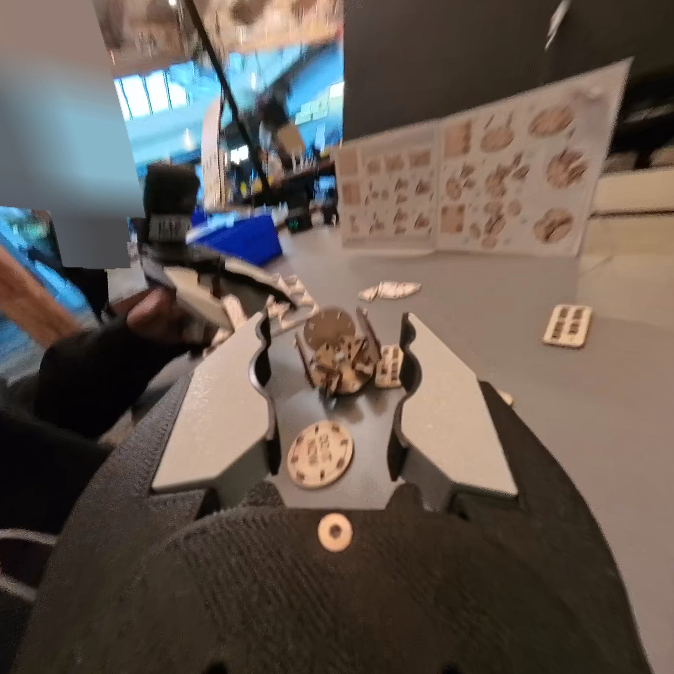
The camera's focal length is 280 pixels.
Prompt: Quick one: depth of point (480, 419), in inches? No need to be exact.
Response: 3

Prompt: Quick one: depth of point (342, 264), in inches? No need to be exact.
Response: 21

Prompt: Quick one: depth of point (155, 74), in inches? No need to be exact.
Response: 185

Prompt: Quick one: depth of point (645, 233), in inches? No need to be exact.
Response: 12

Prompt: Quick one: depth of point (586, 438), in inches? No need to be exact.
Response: 7

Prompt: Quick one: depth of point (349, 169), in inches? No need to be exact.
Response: 19

